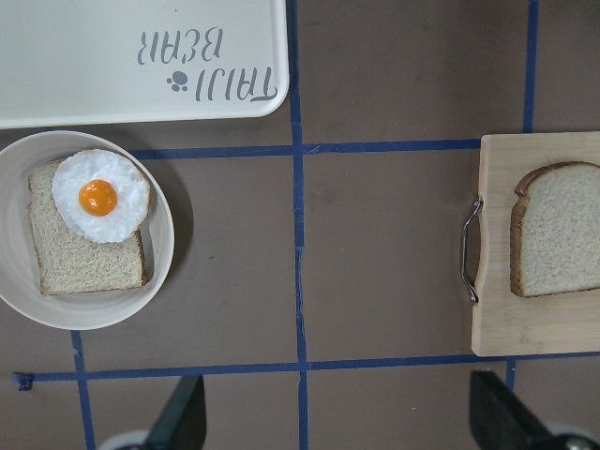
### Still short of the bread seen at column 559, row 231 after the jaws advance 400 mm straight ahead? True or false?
false

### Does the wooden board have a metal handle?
Yes, it does.

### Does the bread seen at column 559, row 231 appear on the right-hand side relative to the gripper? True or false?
true

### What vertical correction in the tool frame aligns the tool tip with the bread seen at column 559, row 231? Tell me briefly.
Roughly 25 mm up.

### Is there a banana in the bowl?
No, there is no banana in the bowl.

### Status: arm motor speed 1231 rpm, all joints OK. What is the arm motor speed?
1231 rpm

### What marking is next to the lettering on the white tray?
A paw print

